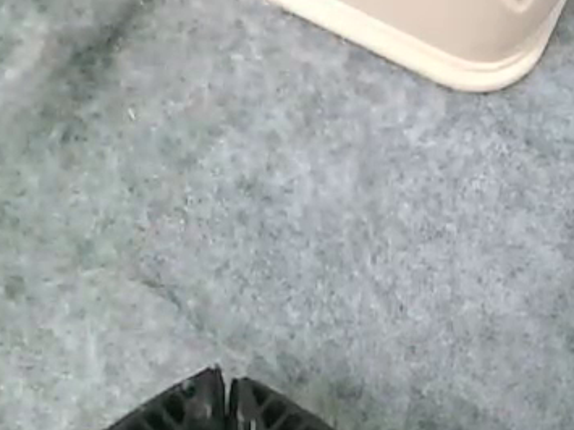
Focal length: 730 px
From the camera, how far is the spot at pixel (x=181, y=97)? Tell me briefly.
17.1 cm, roughly.
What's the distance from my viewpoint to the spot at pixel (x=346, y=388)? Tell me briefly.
Roughly 15.0 cm.
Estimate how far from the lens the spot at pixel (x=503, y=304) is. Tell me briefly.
Estimated at 16.0 cm.
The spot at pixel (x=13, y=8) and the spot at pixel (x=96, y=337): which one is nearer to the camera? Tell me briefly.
It looks like the spot at pixel (x=96, y=337) is nearer.
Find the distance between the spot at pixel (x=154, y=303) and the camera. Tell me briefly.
Somewhere near 15.3 cm.
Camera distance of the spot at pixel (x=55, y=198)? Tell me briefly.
15.9 cm.
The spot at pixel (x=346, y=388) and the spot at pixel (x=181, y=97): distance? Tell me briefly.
Roughly 7.6 cm in a straight line.
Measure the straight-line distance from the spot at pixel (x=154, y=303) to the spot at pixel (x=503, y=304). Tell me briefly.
Roughly 7.6 cm in a straight line.
